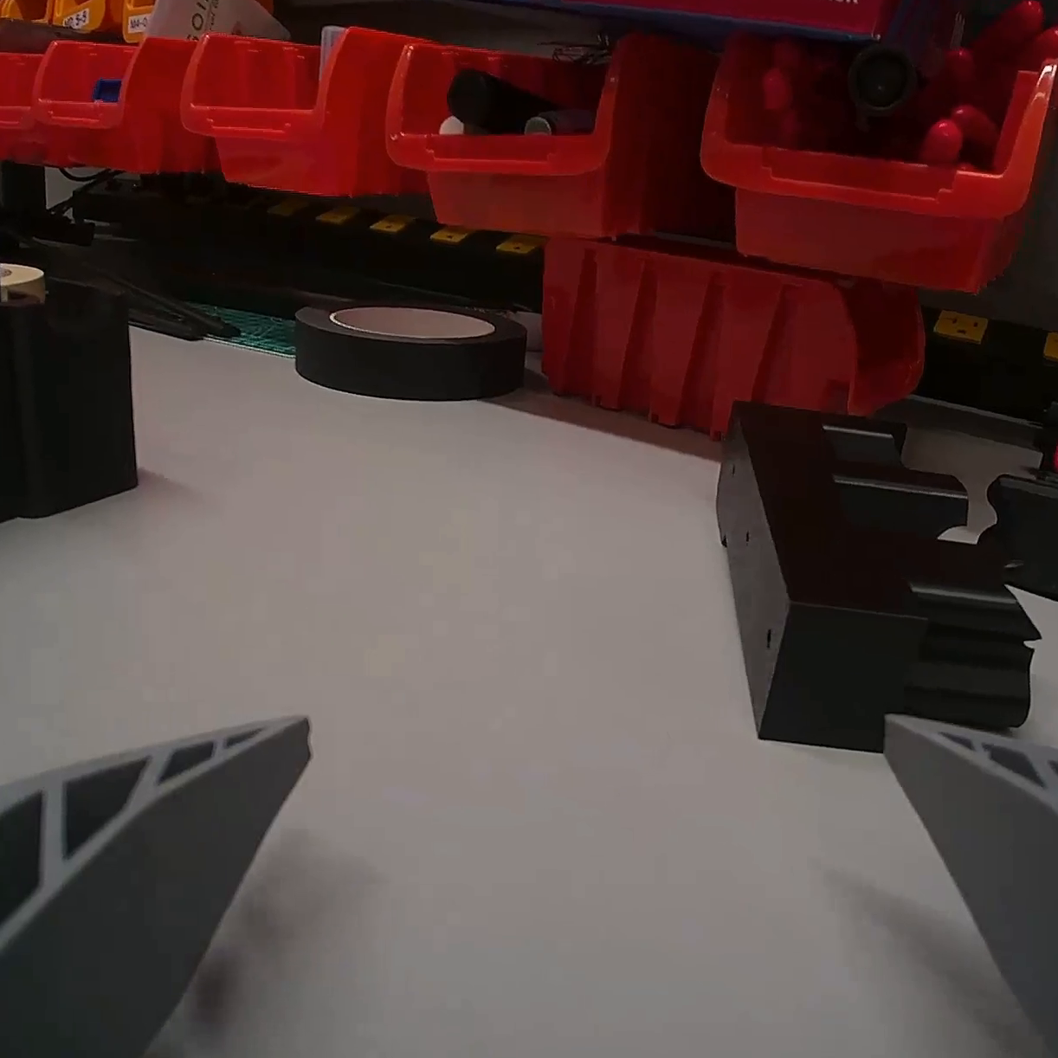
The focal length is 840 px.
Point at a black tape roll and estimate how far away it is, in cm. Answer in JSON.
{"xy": [370, 351], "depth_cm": 35.9}
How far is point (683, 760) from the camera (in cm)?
15.6
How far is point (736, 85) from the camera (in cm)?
26.3
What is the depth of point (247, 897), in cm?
11.5
